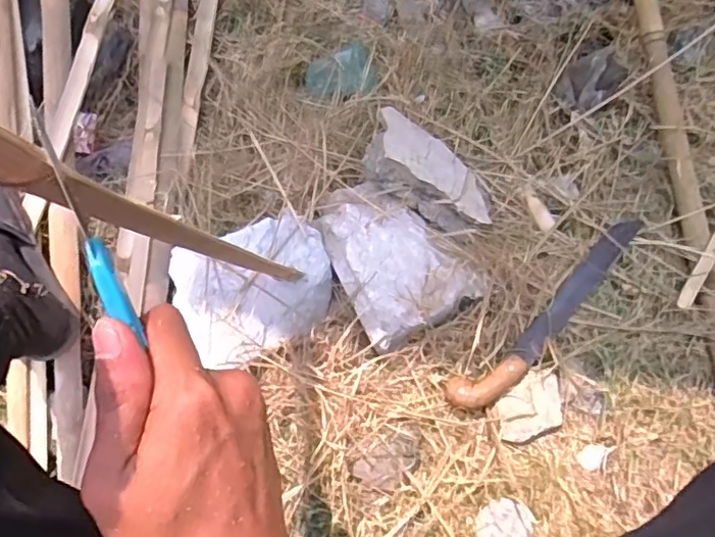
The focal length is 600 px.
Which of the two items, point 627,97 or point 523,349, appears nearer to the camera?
point 523,349

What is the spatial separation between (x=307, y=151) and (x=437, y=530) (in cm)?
45.8

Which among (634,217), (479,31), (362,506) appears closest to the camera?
(362,506)

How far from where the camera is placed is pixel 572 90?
2.670 feet

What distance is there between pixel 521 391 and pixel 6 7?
76.2 centimetres

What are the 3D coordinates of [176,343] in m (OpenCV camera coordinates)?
(-0.072, 0.030, 0.238)

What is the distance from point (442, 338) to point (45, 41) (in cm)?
59.1

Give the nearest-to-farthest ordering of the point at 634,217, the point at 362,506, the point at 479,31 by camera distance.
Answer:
the point at 362,506, the point at 634,217, the point at 479,31

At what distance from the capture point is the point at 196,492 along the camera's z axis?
8.64 inches

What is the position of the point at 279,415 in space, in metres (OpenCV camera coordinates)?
(-0.089, 0.169, 0.691)

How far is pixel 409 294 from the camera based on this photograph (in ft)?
2.17

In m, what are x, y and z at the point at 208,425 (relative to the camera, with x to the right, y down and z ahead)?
(-0.056, 0.059, 0.226)

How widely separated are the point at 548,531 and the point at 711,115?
58.2 centimetres

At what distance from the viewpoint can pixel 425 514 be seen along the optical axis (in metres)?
0.65

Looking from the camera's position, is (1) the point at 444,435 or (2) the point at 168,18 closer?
(1) the point at 444,435

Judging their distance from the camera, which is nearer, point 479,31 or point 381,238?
point 381,238

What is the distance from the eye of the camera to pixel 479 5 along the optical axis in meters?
0.90

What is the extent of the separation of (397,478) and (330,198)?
0.34m

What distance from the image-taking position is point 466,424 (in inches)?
27.86

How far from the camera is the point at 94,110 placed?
30.98 inches

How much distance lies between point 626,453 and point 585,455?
46 millimetres

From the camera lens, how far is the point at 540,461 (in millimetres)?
710

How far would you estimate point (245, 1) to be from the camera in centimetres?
86.8
